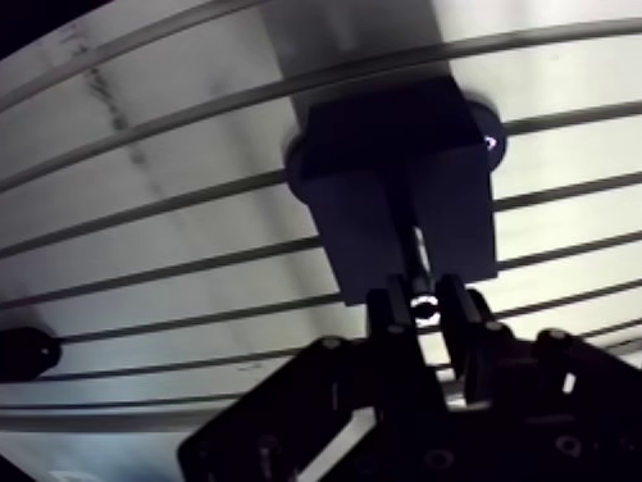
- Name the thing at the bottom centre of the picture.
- A black robotic gripper.
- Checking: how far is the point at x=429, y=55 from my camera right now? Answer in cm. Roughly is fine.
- 23 cm
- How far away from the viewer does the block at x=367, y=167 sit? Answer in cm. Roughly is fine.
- 19 cm
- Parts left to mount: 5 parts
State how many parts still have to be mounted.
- 5 parts
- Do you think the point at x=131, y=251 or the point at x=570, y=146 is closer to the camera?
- The point at x=570, y=146
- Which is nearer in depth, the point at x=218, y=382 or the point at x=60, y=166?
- The point at x=60, y=166
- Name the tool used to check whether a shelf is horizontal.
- A spirit level.
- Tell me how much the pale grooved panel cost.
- Can't tell the price from the photo.
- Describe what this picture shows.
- A dark gripper reaches toward a dark, boxy object in front of a pale surface crossed by dark, curved-looking lines.
